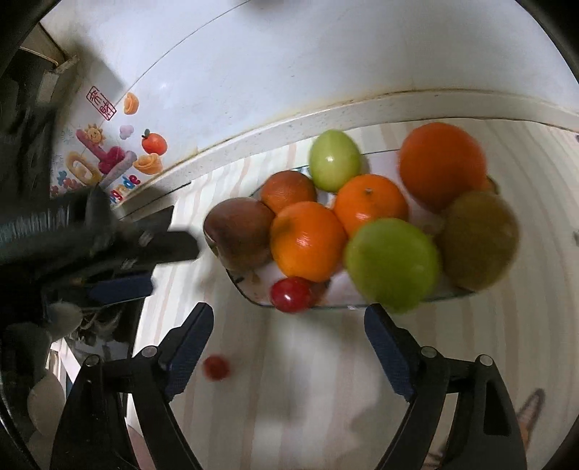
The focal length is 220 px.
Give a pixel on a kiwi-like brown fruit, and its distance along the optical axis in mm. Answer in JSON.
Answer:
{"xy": [480, 240], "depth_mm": 86}

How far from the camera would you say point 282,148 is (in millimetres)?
329

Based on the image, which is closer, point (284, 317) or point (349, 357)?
point (349, 357)

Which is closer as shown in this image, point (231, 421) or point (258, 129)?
point (231, 421)

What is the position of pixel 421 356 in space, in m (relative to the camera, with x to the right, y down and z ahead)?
(0.050, 0.042, 0.066)

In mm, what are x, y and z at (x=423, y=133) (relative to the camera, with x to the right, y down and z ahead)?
(106, -88, 135)

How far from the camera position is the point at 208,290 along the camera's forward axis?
25.0 cm

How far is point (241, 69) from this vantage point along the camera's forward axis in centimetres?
22.7

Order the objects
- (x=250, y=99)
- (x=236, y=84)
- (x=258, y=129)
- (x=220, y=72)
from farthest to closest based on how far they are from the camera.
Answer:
(x=258, y=129) > (x=250, y=99) > (x=236, y=84) > (x=220, y=72)

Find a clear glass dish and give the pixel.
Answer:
(449, 295)

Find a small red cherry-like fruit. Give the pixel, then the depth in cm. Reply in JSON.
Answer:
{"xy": [291, 294], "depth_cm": 14.9}

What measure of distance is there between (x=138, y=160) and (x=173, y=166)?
0.090m

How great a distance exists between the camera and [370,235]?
0.119 meters

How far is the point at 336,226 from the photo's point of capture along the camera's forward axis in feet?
0.514

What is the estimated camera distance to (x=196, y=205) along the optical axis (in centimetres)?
35.4

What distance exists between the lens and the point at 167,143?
13.48 inches

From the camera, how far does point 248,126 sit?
0.315 m

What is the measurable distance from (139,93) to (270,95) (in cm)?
22.3

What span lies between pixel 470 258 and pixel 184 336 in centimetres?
14.8

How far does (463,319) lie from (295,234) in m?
0.150

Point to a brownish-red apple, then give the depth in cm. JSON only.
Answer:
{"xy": [239, 235], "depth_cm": 17.4}
